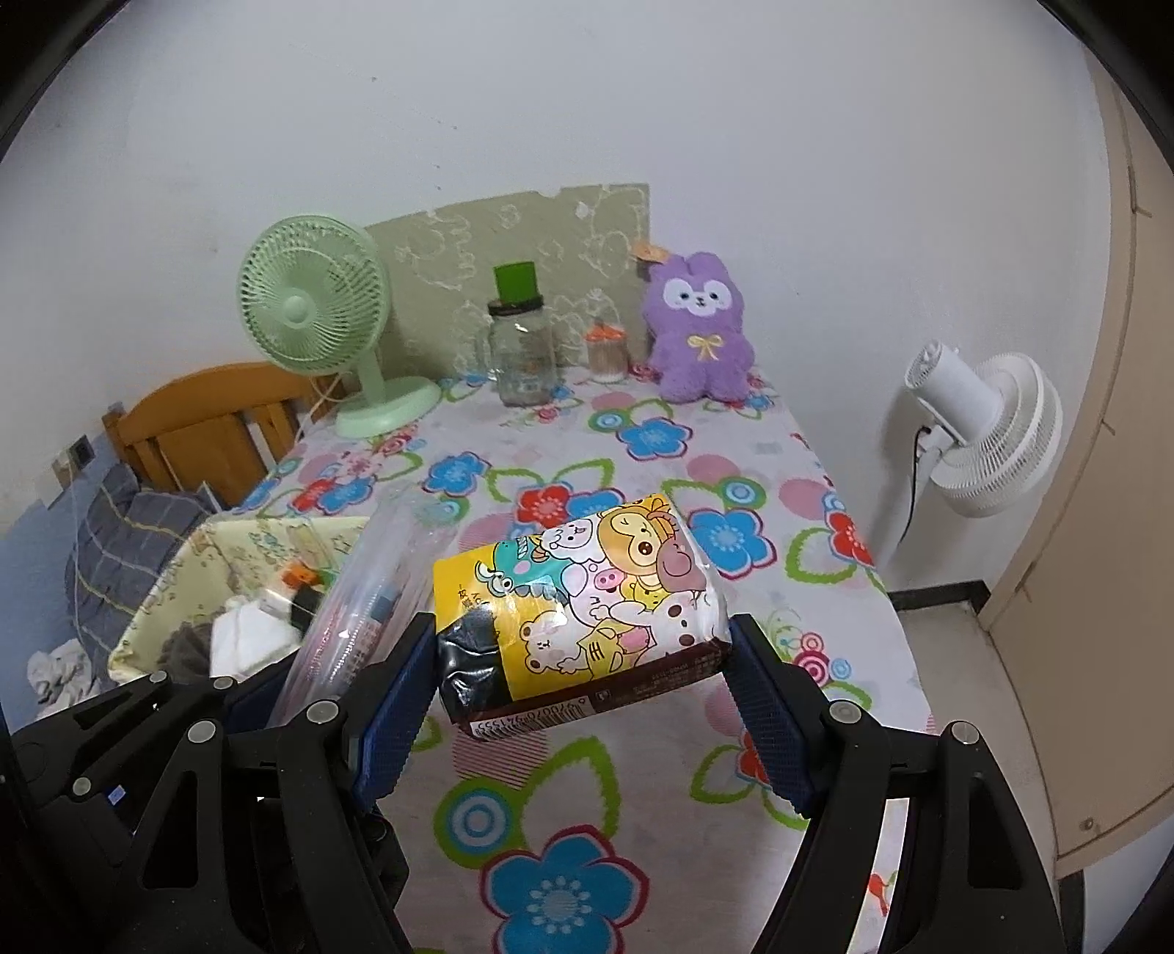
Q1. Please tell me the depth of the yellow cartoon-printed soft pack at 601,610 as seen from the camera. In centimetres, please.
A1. 10.7 cm.

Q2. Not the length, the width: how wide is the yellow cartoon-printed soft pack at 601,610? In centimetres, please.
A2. 4.9 cm.

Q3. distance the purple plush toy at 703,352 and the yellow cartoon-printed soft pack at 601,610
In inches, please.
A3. 19.3 in.

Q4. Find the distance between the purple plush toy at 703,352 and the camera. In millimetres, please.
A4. 525 mm.

